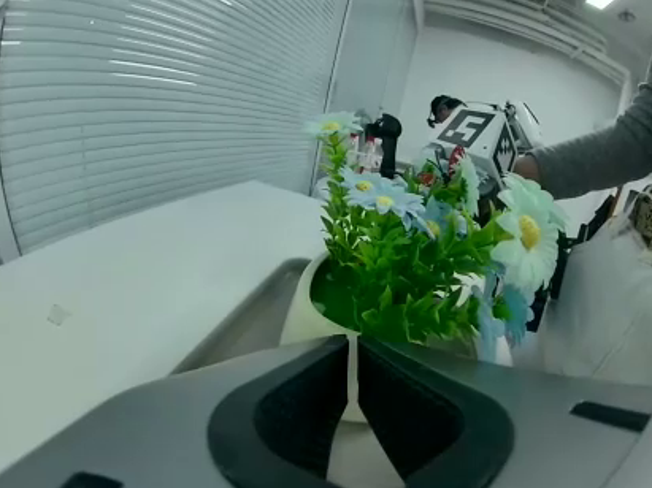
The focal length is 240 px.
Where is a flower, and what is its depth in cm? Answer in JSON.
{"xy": [345, 124], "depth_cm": 13.9}
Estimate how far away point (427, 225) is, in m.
0.117
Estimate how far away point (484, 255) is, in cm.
11.1
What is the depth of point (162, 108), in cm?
40.3
